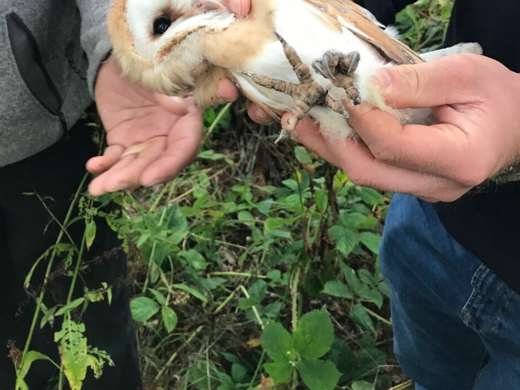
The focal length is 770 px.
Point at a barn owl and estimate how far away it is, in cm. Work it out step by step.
Pixel: (256, 46)
Opposite edges: (110, 12), (479, 52)
Size in pixels = √((479 − 110)² + (52 − 12)²) = 371 px
True size ≈ 25.0 cm
Depth = focal length × true size / size in pixels = 770 × 25.0 / 371 = 51.9 cm
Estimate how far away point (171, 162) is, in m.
0.545
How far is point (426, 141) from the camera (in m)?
0.428
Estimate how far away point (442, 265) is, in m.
0.556
